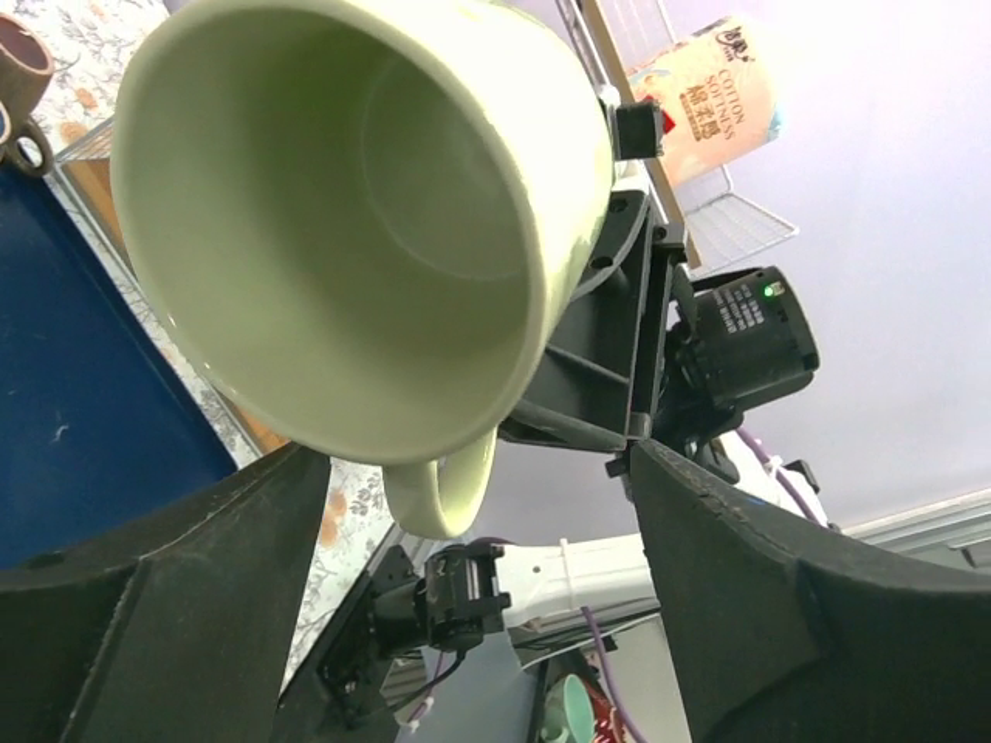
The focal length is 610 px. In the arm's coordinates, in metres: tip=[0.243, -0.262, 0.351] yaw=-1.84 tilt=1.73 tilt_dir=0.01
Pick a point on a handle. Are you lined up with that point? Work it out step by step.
Handle: pixel (435, 503)
Spot straight below the gripper: (438, 467)
Error right in the image ≈ -0.001 m
Error up in the image ≈ -0.014 m
Image right, in the arm's axes = (cos(yaw), sin(yaw)) = (cos(-1.84), sin(-1.84)) = (-0.266, -0.964)
Image up, in the arm's axes = (-sin(yaw), cos(yaw)) = (0.964, -0.266)
Move = error right × image right + error up × image up = -0.001 × (-0.266, -0.964) + (-0.014) × (0.964, -0.266) = (-0.013, 0.005) m
New position = tip + move = (0.243, -0.262) + (-0.013, 0.005) = (0.230, -0.257) m
Distance to move = √((-0.013)² + 0.005²) = 0.014 m
Lined up (within 0.02 m)? 0.014 < 0.02, so yes
